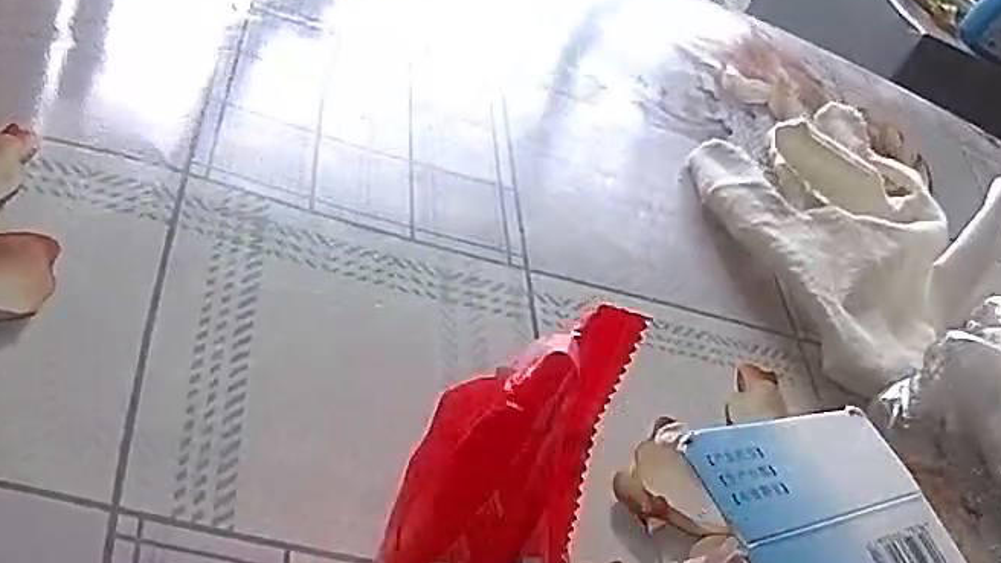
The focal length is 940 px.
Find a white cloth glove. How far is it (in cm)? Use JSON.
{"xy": [850, 228], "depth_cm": 31.9}
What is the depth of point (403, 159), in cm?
27.9
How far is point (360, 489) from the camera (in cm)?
20.0
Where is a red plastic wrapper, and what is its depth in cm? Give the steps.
Location: (495, 475)
Edge pixels: (396, 499), (564, 556)
Size in pixels = √((564 - 396)² + (556 - 499)²) = 177 px
Actual size ≈ 2.6 cm
Depth = focal length × actual size / size in pixels = 940 × 2.6 / 177 = 13.8 cm
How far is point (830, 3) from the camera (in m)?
1.117
